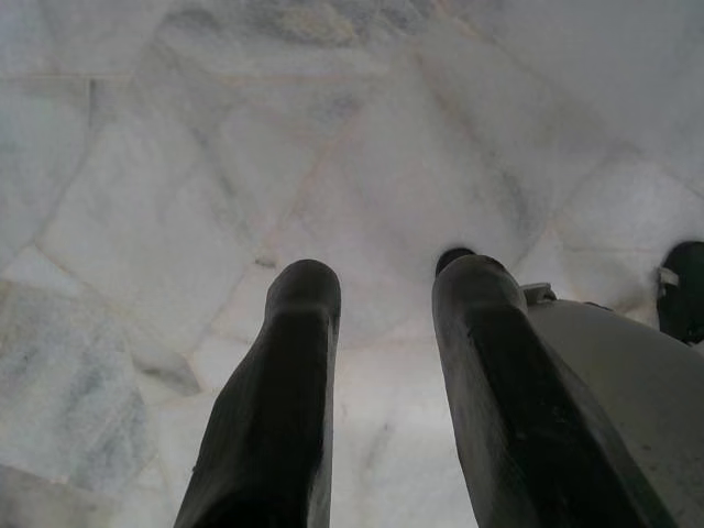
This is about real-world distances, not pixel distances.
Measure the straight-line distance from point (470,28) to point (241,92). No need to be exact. Just about 12 inches.
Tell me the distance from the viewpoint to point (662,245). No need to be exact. Point (662,245) sits about 22 inches away.
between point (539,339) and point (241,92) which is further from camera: Point (241,92) is the more distant one.
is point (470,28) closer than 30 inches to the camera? Yes
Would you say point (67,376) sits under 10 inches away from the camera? No
